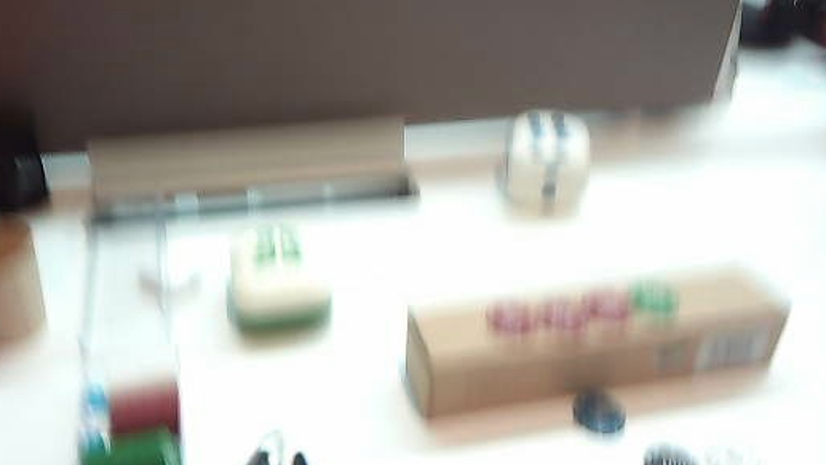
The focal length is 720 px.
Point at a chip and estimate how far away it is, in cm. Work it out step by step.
Position in the image: (598, 411)
Opposite edges: (572, 413), (623, 413)
Apparent span = 623 − 572 = 51 px
True span ≈ 3.9 cm
Depth = focal length × true span / apparent span = 720 × 3.9 / 51 = 55.1 cm
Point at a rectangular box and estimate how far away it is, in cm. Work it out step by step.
Position in the image: (598, 334)
Opposite edges: (408, 363), (788, 316)
Apparent span = √((788 − 408)² + (363 − 316)²) = 383 px
True span ≈ 29.9 cm
Depth = focal length × true span / apparent span = 720 × 29.9 / 383 = 56.2 cm
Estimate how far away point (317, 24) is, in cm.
82.5
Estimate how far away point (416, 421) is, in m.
0.55
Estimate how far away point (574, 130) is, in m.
0.80
